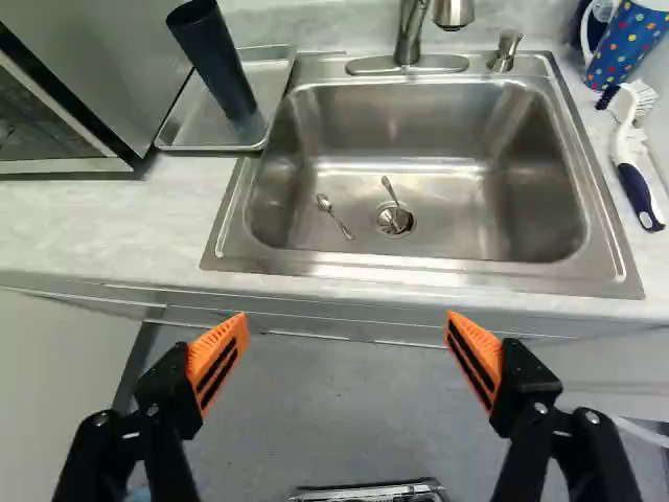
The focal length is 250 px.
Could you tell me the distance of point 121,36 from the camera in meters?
0.390

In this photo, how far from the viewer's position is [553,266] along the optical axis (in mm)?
340

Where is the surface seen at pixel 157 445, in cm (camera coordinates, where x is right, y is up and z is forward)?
(-6.9, -6.8, 9.1)

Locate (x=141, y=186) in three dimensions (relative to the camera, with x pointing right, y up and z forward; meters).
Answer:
(-0.385, 0.143, 0.472)

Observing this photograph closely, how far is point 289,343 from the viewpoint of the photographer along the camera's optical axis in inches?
46.10

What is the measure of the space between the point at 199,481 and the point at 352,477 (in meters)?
0.621

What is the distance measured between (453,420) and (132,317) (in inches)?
58.81

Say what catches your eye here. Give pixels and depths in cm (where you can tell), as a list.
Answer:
- black cup [217,68]: 42.7 cm
- sink [418,274]: 35.5 cm
- drain [396,220]: 64.2 cm
- dotted cup [627,44]
- spoon [332,217]: 65.5 cm
- faucet [410,43]: 47.3 cm

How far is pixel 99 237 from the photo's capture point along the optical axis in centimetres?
43.6

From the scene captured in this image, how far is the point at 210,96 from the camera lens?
567 millimetres

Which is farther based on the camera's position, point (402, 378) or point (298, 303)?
point (402, 378)

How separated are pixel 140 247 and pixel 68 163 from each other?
22.5 centimetres

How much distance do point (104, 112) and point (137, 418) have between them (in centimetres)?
50.2

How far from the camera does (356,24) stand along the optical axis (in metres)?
0.539

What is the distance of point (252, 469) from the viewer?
990 mm

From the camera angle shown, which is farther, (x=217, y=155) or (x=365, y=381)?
(x=365, y=381)

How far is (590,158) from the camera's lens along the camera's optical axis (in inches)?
15.57

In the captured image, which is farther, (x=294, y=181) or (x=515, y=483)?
(x=294, y=181)
